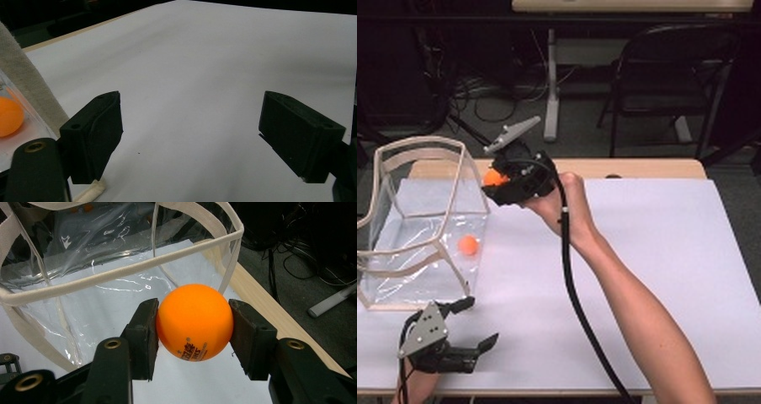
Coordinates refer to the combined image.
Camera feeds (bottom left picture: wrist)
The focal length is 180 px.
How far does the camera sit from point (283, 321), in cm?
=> 42.5 cm
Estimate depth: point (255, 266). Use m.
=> 1.439 m
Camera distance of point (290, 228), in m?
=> 1.589 m
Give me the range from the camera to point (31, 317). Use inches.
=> 5.7 in
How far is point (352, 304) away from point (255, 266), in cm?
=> 73.5 cm
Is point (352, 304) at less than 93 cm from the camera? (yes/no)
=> no
